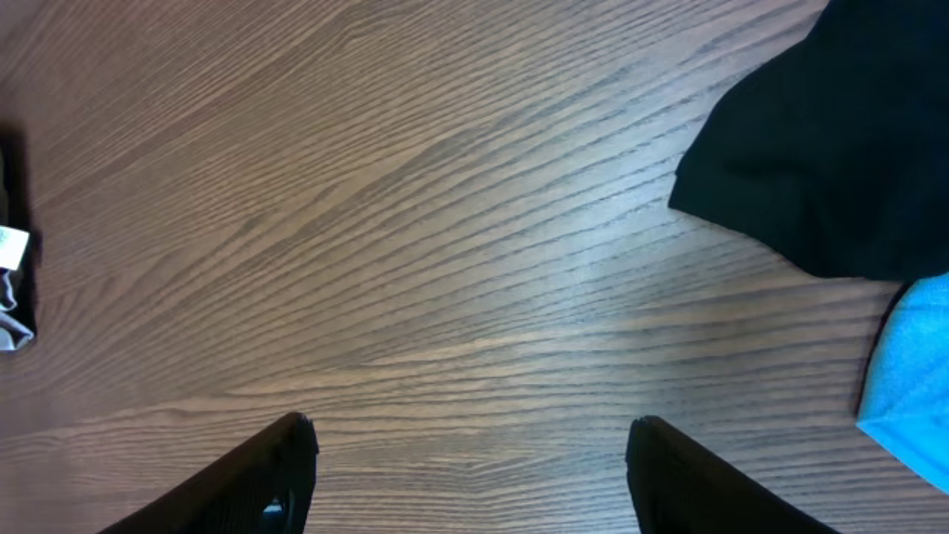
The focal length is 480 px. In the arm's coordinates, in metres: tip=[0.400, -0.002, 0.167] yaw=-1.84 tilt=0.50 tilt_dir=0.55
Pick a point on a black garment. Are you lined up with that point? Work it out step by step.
Black garment: pixel (831, 165)
Where the gripper would land: (596, 302)
Error right in the image ≈ 0.098 m
Error up in the image ≈ 0.069 m
Image right, in the arm's axes = (cos(yaw), sin(yaw)) = (cos(-1.84), sin(-1.84)) = (-0.266, -0.964)
Image up, in the arm's axes = (-sin(yaw), cos(yaw)) = (0.964, -0.266)
Move = error right × image right + error up × image up = 0.098 × (-0.266, -0.964) + 0.069 × (0.964, -0.266) = (0.040, -0.113) m
Goal = tip + move = (0.400, -0.002) + (0.040, -0.113) = (0.440, -0.115) m
Length of the move = √(0.040² + (-0.113)²) = 0.120 m
Lined up (within 0.02 m)? 0.120 ≥ 0.02, so no
